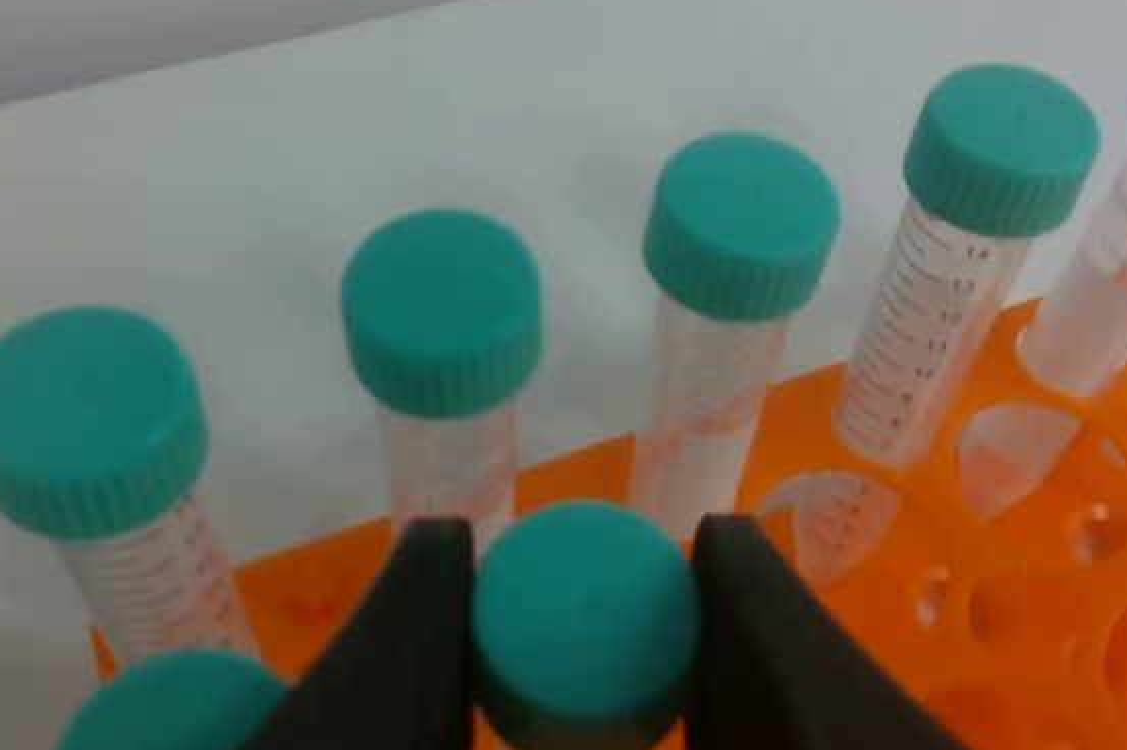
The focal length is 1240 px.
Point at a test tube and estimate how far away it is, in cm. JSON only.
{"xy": [583, 632], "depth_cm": 10.1}
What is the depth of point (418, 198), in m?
0.350
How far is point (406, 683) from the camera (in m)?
0.084
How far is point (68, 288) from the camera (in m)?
0.323
